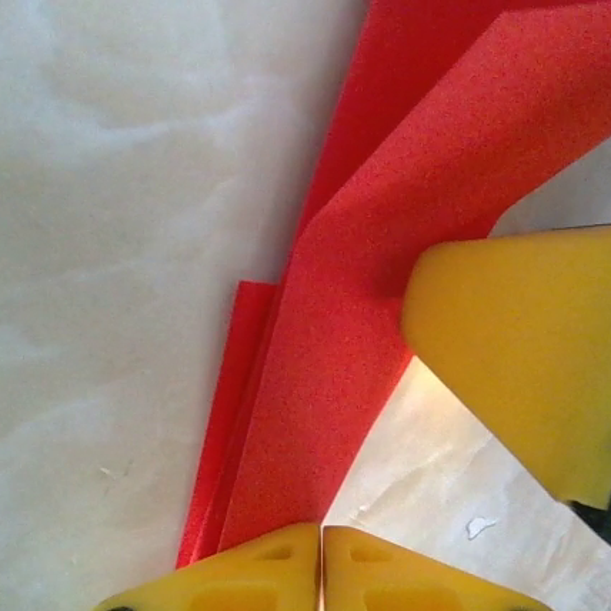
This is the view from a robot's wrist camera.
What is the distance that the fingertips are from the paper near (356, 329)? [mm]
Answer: 38 mm
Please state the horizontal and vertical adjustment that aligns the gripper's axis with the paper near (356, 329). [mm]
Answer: right by 5 mm / up by 35 mm
